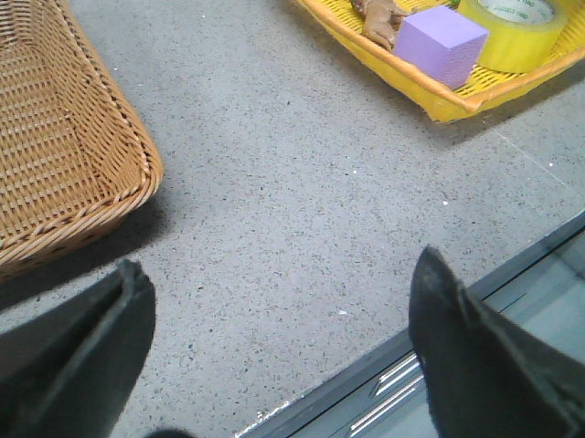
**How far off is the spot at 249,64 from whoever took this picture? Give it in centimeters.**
49.3cm

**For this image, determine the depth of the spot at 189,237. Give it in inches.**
13.6in

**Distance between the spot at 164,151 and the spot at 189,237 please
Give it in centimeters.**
9.9cm

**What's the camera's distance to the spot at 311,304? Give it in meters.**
0.315m

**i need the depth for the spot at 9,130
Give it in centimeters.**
39.0cm

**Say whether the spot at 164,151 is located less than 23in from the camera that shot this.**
Yes

